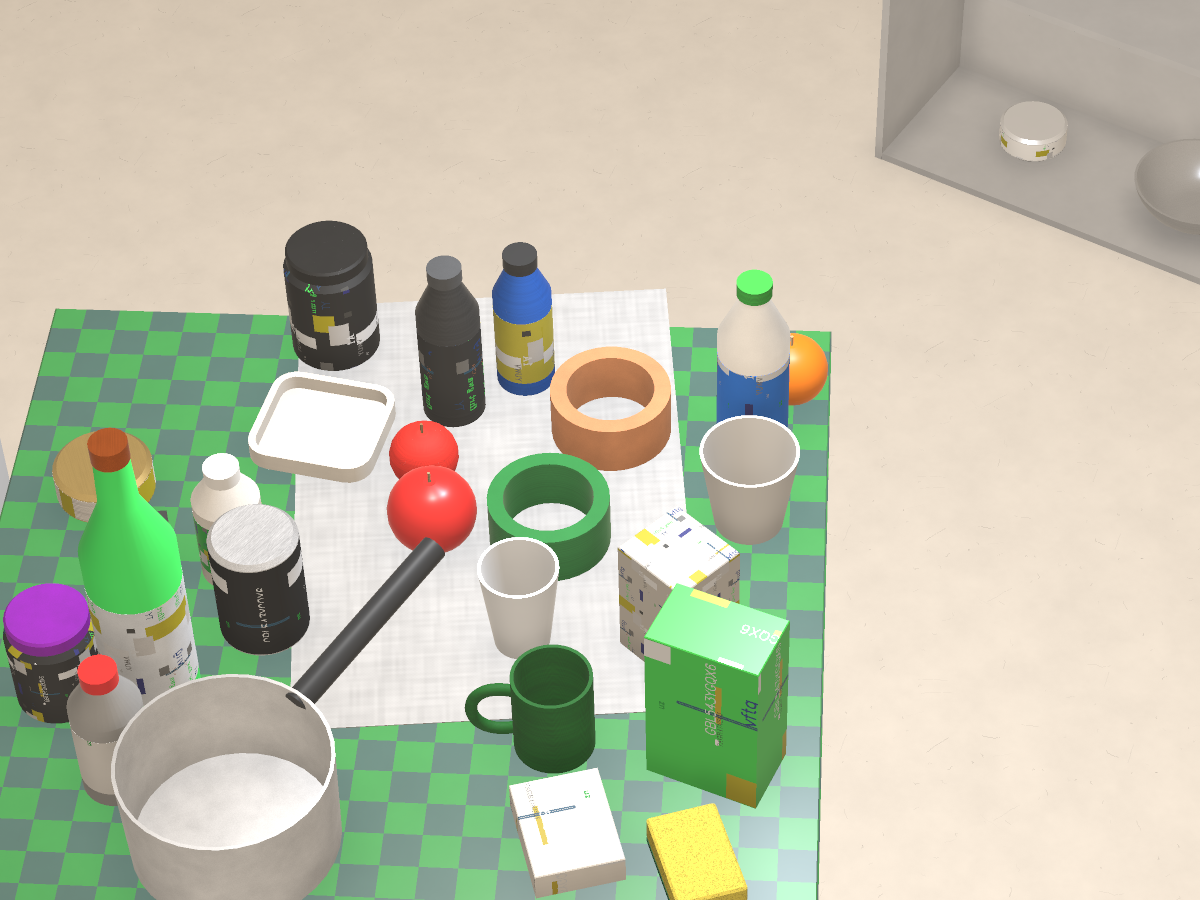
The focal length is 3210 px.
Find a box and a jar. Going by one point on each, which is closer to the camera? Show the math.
Box: pixel (567, 833), depth ~ 246.2 cm
Jar: pixel (331, 296), depth ~ 278.3 cm
Depths: 246.2 < 278.3
Answer: box
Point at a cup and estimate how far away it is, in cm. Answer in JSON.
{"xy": [749, 476], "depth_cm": 272.6}
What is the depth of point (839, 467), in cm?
371.5
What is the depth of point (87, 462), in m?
2.737
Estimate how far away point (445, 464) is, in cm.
272.3
